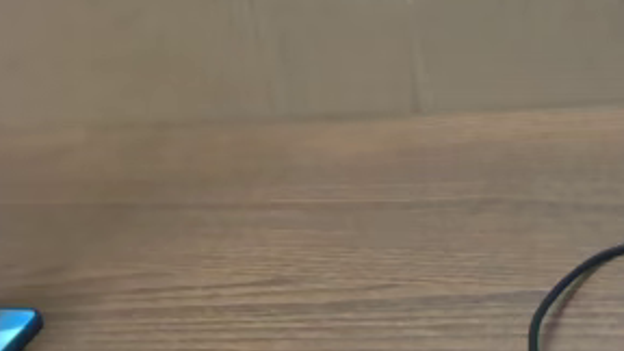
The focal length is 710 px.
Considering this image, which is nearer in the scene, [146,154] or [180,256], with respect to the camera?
[180,256]

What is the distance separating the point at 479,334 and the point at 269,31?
390 millimetres

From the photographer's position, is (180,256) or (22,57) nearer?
(180,256)

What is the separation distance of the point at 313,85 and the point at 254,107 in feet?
0.23

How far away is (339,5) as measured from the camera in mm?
631

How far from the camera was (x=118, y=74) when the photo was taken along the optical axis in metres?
0.75

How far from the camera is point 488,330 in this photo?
0.37 metres

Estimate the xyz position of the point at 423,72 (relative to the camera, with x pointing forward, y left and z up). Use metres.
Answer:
(0.630, -0.101, 0.093)

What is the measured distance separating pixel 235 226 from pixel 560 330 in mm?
254

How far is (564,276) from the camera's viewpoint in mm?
400

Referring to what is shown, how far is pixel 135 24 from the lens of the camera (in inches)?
28.27

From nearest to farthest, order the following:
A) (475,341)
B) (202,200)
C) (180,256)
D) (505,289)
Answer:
(475,341) < (505,289) < (180,256) < (202,200)

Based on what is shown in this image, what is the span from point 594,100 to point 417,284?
10.77 inches

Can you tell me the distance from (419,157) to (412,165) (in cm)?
1.3

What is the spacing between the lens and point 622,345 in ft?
1.13

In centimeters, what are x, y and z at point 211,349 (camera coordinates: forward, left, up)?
(40.8, 5.7, -9.9)

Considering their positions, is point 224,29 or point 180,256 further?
point 224,29

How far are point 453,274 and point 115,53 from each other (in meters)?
0.47

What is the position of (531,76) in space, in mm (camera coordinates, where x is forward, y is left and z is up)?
(596, -189, 85)

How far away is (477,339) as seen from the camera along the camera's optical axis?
1.217ft

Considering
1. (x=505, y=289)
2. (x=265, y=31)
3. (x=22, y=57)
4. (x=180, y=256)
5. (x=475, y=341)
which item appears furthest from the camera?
(x=22, y=57)

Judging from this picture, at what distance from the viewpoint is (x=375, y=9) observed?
620 millimetres

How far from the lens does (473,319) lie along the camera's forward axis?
383 millimetres
